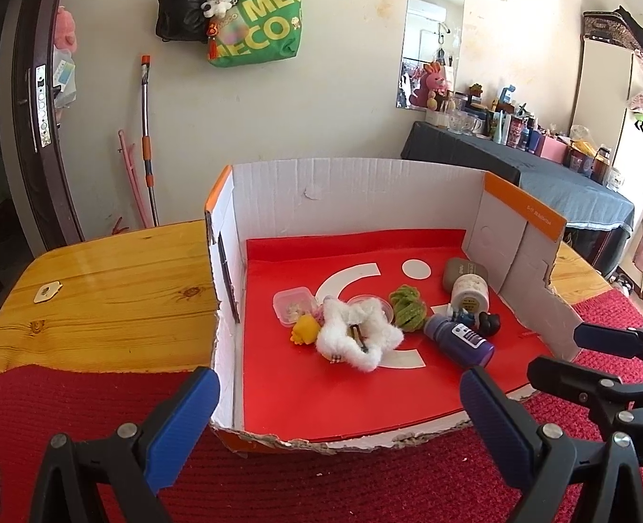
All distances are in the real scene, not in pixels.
Operator: For the log: distance between the spot at (369, 334) and the spot at (287, 202)? Answer in a sentence.
Robot: The distance of the spot at (369, 334) from the spot at (287, 202) is about 15.3 centimetres.
Operator: For the log: distance between the spot at (387, 281) and the spot at (226, 503)? Answer in a sentence.
Robot: The real-world distance between the spot at (387, 281) and the spot at (226, 503) is approximately 24.4 centimetres.
Operator: At what distance from the camera does the spot at (276, 469) appear? Tell me briefly.
Robot: The depth of the spot at (276, 469) is 14.2 centimetres.
